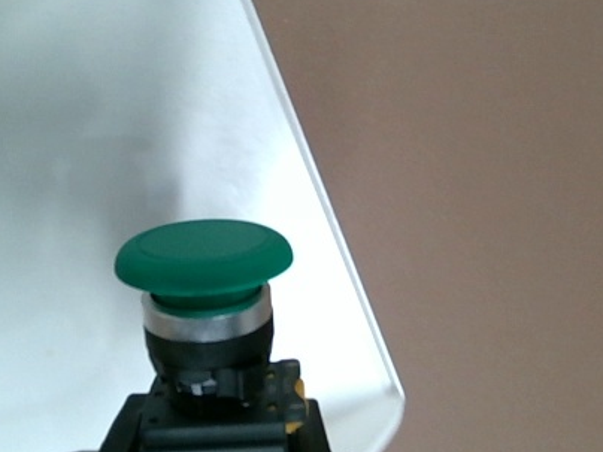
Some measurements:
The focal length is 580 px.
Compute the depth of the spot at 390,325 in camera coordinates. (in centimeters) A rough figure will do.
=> Approximately 34 centimeters
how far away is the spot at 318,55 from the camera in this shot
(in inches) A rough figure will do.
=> Approximately 12 inches
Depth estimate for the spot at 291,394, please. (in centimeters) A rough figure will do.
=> Approximately 13 centimeters
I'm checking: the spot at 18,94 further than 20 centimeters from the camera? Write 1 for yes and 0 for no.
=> 1
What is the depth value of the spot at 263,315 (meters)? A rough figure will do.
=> Approximately 0.13 meters
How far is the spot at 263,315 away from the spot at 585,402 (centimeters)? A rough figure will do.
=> Approximately 32 centimeters
